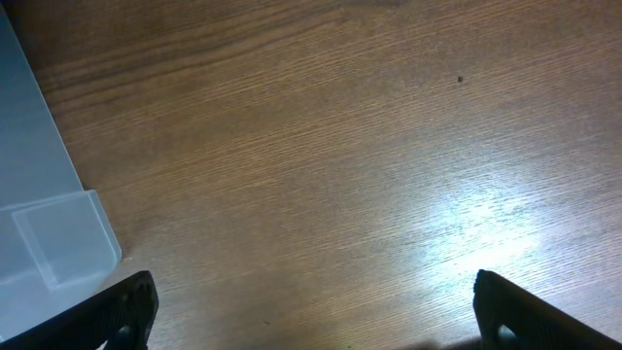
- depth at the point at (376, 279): 28.8 centimeters
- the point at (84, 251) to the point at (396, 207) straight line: 27.8 centimeters
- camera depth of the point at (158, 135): 26.0 centimeters
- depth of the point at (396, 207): 27.6 centimeters
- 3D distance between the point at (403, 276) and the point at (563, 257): 14.9 centimeters
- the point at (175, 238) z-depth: 27.7 centimeters
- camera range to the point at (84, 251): 27.7 centimeters
